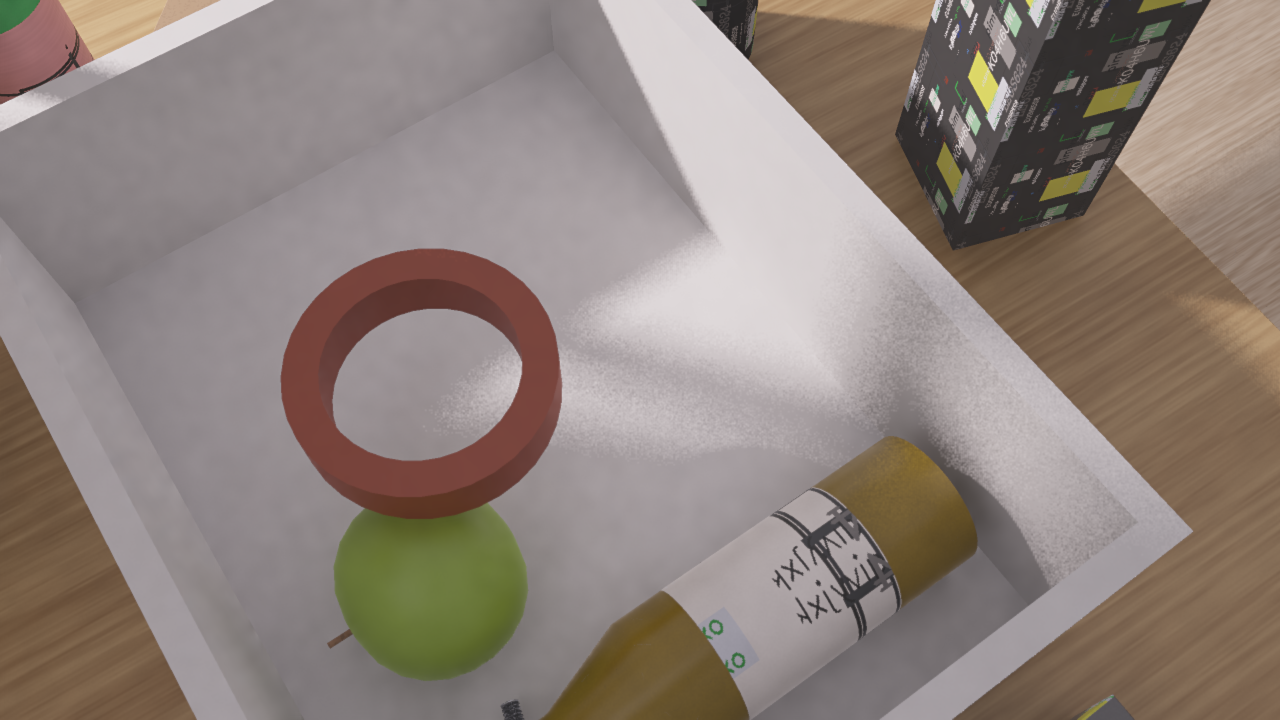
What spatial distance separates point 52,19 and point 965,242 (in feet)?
1.456

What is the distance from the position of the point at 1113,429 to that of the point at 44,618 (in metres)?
0.478

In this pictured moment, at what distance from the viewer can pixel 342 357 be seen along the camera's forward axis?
47.0cm

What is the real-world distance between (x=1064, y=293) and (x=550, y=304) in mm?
249

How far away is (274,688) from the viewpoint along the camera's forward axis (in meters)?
0.459

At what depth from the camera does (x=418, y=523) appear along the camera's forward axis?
442mm

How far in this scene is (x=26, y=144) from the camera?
1.594 ft

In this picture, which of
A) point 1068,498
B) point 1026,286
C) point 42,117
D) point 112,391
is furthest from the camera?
point 1026,286

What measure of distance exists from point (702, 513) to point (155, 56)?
11.80 inches

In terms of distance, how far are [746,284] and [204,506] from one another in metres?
0.269

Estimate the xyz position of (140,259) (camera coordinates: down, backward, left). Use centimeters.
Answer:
(-4.9, -57.6, 24.2)

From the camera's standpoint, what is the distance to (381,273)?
1.521ft

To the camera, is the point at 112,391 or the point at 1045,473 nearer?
the point at 1045,473

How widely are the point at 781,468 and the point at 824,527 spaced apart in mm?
76

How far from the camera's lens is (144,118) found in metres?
0.512

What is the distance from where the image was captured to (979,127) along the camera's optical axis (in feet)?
1.723

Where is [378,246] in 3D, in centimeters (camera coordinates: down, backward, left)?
(-5.6, -58.7, 12.9)

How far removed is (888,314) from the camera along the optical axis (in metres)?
0.474

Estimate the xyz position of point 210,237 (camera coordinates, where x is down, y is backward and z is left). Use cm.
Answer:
(-6.1, -59.0, 21.3)

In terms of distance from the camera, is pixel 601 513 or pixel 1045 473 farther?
pixel 601 513

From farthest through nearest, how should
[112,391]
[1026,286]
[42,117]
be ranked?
[1026,286] → [112,391] → [42,117]

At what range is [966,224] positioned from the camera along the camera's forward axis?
56.8 cm

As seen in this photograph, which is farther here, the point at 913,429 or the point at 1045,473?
the point at 913,429
